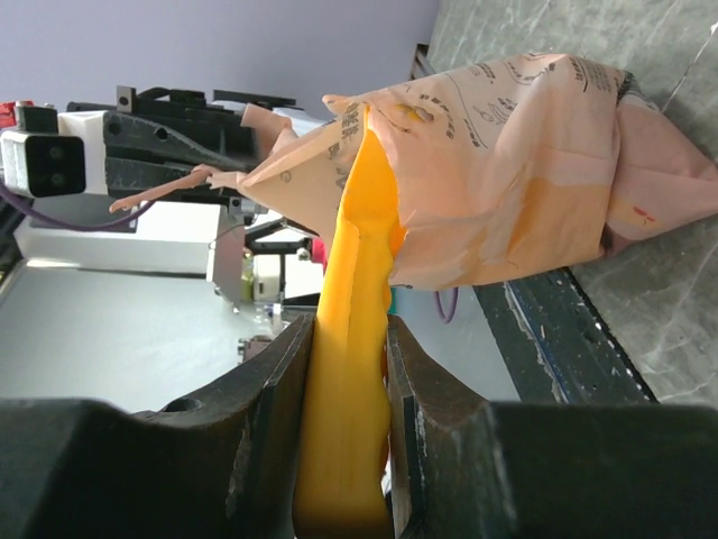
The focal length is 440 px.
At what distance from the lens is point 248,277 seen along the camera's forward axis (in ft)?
10.593

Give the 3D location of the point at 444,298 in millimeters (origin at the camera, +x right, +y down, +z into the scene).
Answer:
(101, 40, 573)

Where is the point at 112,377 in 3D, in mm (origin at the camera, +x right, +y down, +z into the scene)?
(-1615, 701, 2772)

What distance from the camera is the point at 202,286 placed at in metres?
3.443

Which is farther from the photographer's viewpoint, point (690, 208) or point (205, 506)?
point (690, 208)

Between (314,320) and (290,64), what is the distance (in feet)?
2.314

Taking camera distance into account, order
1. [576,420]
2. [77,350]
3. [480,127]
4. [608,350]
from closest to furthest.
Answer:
[576,420]
[480,127]
[608,350]
[77,350]

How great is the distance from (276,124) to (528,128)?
0.187m

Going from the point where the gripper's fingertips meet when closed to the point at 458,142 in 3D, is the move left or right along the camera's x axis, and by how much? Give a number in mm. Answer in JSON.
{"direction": "right", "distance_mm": 49}

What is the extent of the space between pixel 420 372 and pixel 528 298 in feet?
1.056

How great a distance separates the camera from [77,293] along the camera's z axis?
3.190 meters

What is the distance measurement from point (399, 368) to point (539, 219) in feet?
0.603

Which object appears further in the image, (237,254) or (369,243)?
(237,254)

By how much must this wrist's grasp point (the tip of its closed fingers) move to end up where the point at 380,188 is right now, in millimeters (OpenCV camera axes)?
(11, -50, 25)

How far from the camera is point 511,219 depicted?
0.237m

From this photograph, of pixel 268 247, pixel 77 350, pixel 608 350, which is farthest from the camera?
pixel 77 350

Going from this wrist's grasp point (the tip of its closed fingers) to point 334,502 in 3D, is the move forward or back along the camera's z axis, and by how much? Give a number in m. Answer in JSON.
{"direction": "back", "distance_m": 0.049}

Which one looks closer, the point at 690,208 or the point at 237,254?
the point at 690,208

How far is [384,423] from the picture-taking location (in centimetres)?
11.2

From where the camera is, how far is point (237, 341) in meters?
3.093

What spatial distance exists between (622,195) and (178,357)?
122.78 inches

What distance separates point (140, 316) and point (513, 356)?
10.722ft

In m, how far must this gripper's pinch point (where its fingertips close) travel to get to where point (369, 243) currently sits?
0.029

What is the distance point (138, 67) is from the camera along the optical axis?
2.305 ft

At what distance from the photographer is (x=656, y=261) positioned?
0.856 feet

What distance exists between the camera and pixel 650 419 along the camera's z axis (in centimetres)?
3.3

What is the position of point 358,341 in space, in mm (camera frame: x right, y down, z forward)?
(-2, 21, 125)
